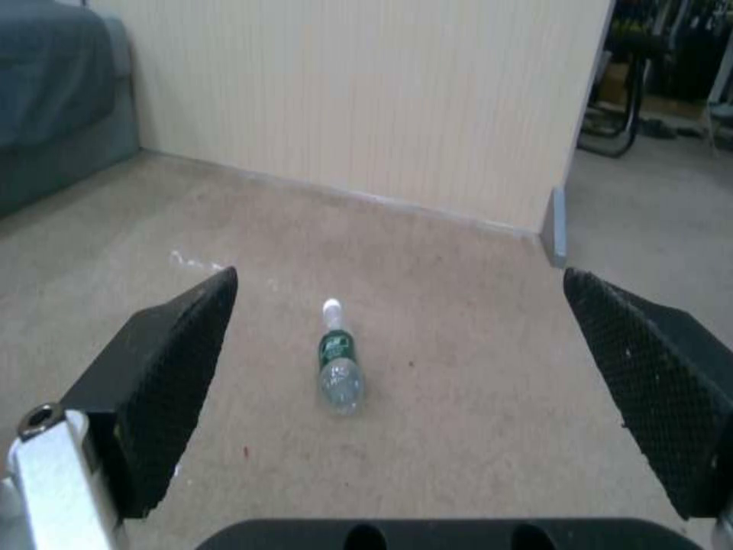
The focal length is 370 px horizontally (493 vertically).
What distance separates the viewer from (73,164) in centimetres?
94.9

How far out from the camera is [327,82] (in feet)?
3.358

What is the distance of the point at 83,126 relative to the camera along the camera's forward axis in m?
0.932

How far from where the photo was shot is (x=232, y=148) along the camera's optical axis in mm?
1164

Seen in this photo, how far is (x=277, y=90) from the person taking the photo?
3.483 ft

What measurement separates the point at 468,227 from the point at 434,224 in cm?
9.5

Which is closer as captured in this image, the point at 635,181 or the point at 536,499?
the point at 536,499

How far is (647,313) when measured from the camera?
0.299 ft

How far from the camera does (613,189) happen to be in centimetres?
149.4

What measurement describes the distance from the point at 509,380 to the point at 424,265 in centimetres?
31.1

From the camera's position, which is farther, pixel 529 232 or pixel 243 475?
pixel 529 232

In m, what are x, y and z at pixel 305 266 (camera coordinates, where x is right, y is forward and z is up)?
(-0.133, 0.801, 0.014)

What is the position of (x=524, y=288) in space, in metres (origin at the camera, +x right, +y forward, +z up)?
(0.347, 0.829, -0.023)

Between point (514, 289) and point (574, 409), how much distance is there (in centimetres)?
27.9

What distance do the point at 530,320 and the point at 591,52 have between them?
20.44 inches

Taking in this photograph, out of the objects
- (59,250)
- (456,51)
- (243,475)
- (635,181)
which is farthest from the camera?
(635,181)

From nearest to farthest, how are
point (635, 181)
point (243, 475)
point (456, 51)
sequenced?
point (243, 475), point (456, 51), point (635, 181)

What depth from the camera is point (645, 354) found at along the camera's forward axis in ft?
0.288

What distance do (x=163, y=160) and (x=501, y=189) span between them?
1.020 m

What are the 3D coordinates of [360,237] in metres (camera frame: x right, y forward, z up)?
(-0.020, 0.934, 0.070)

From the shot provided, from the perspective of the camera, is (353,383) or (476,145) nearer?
(353,383)

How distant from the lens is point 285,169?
115.9cm

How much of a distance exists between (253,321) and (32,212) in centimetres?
61.7
